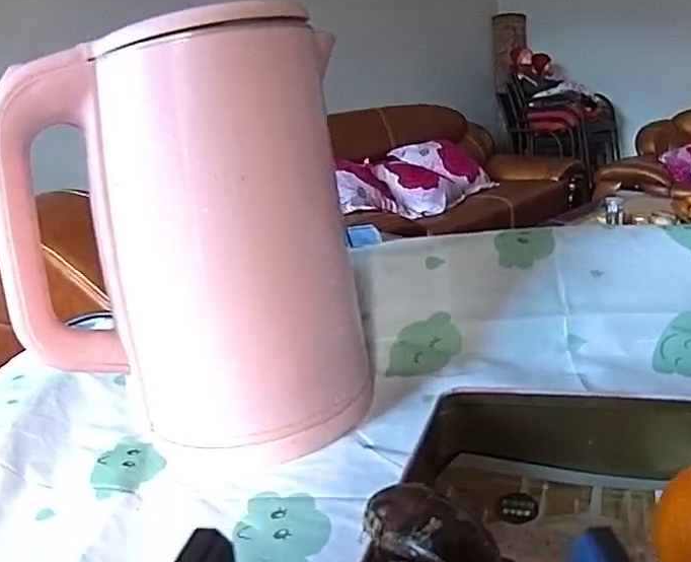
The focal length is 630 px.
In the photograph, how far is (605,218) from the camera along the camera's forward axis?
6.294 ft

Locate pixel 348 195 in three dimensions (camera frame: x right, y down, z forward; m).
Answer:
(0.007, -0.343, 2.467)

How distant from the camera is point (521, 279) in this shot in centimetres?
41.8

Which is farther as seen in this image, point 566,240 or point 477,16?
point 477,16

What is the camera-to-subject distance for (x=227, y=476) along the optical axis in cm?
30.0

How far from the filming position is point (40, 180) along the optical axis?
2200 mm

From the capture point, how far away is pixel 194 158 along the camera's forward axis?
27.3 centimetres

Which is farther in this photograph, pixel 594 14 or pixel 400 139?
pixel 594 14

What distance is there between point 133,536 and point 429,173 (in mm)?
2714

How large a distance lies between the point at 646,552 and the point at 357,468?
5.69 inches

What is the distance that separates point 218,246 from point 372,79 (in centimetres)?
343.0

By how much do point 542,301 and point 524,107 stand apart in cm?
400.2

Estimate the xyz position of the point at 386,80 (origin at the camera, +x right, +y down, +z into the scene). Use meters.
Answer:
(0.226, -1.208, 3.590)

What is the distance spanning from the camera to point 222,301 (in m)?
0.291

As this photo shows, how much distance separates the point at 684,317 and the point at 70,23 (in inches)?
99.18

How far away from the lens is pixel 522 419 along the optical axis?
257 mm

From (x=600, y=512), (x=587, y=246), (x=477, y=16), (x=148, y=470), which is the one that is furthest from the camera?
(x=477, y=16)

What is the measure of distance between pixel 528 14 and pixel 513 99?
2.775ft

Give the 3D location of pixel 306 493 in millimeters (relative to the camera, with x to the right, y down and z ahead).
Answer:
(-19, 99, 278)

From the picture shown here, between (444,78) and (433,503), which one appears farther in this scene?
(444,78)

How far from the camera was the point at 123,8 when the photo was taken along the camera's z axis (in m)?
2.360

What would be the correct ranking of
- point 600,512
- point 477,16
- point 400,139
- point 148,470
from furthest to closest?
point 477,16, point 400,139, point 148,470, point 600,512

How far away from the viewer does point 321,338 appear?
0.317 metres
